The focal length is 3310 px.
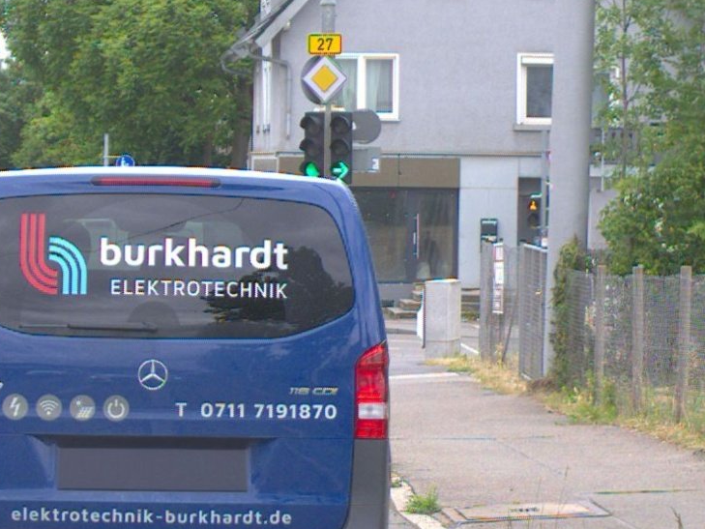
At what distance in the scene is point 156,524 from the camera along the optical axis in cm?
1189

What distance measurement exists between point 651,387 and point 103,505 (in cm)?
1729

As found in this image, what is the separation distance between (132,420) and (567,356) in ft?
79.7

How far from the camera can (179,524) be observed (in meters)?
11.9

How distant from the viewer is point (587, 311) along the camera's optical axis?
32676 mm

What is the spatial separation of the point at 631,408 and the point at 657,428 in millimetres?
2253

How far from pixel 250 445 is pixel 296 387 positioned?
264 mm

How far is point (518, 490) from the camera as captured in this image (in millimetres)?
20945

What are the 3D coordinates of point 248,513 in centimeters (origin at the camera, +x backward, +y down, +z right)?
(-1197, 89, -38)

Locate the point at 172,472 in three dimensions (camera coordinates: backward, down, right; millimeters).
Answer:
(-12091, 753, -658)

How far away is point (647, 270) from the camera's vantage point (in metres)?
32.5

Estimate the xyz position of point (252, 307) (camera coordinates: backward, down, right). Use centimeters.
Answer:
(-1197, 15, -36)

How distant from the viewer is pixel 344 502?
1198cm

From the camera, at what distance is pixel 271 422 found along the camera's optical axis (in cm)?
1196

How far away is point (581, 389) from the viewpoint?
107 ft

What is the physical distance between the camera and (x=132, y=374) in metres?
11.9
